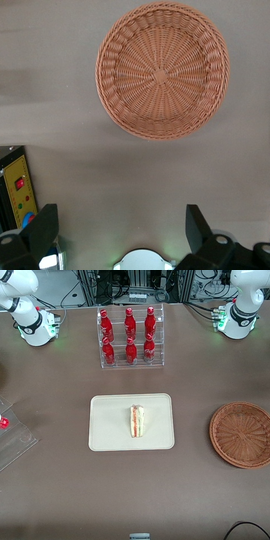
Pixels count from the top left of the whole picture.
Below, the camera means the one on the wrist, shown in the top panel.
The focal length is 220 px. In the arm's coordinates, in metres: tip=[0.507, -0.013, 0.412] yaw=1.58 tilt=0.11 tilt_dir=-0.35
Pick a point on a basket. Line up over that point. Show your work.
Basket: pixel (161, 70)
Going straight down, the gripper lands at: (140, 116)
Error right in the image ~ 0.051 m
Error up in the image ~ 0.109 m
Image right, in the arm's axes = (cos(yaw), sin(yaw)) = (cos(1.58), sin(1.58)) = (-0.009, 1.000)
Image up, in the arm's axes = (-sin(yaw), cos(yaw)) = (-1.000, -0.009)
Move = error right * image right + error up * image up = 0.051 * (-0.009, 1.000) + 0.109 * (-1.000, -0.009) = (-0.109, 0.050) m
New position = tip + move = (0.507, -0.013) + (-0.109, 0.050) = (0.398, 0.037) m
Distance to move = sqrt((-0.109)**2 + 0.050**2) = 0.120 m
Lined up already (within 0.02 m)? 0.120 >= 0.02, so no
